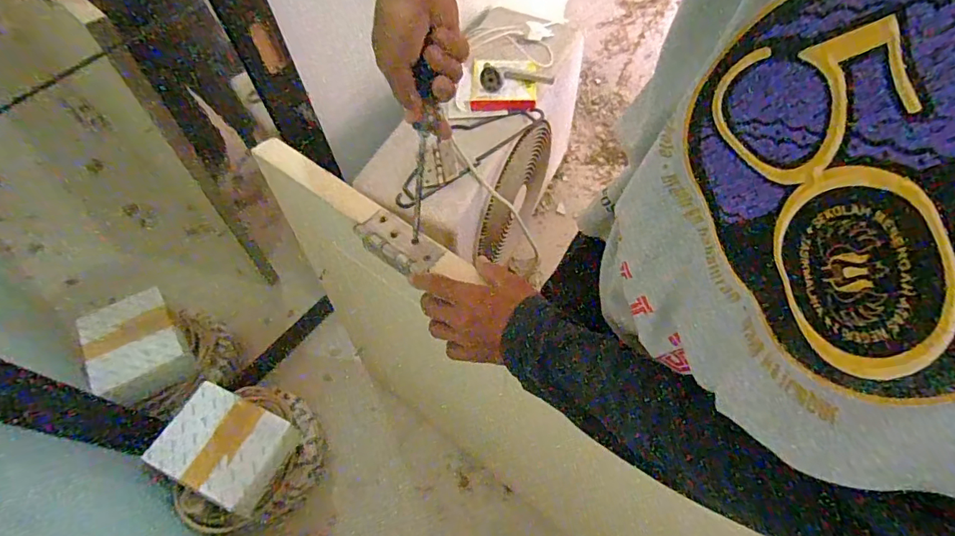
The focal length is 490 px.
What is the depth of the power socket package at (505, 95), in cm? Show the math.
Opposite edges: (470, 85), (537, 85)
Real size ≈ 14.4 cm
Size in the image = 537 - 470 = 67 px
Distance = focal length * real size / size in the image = 490 * 14.4 / 67 = 105.3 cm
